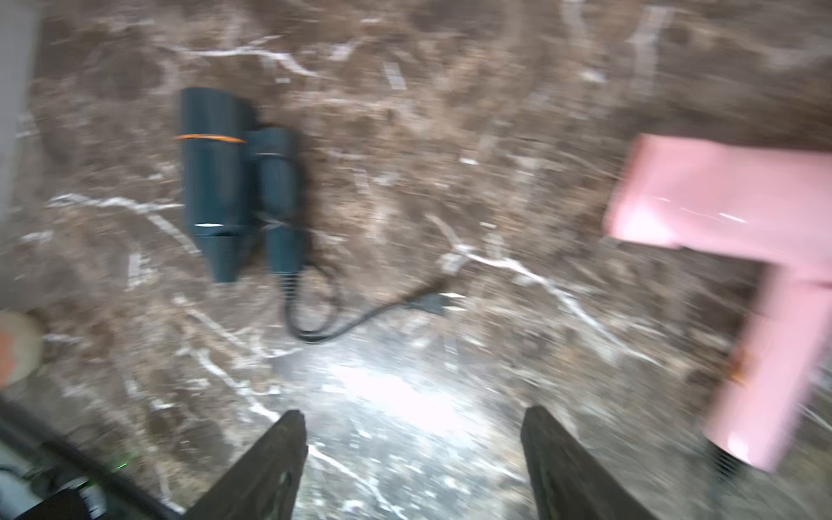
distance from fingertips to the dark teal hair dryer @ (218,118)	28.6 centimeters.
